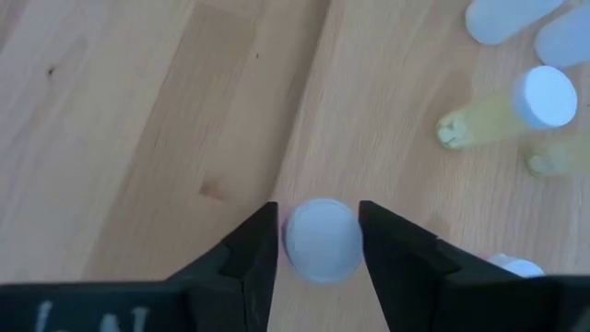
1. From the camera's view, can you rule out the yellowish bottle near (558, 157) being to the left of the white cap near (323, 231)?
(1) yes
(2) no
(1)
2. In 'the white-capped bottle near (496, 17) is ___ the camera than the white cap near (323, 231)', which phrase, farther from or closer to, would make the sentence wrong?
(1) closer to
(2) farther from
(1)
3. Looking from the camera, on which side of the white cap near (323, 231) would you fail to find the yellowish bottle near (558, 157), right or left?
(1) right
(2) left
(2)
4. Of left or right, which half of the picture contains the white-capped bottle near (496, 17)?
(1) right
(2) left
(1)
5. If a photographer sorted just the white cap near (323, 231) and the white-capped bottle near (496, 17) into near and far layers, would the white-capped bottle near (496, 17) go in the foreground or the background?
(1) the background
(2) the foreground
(1)
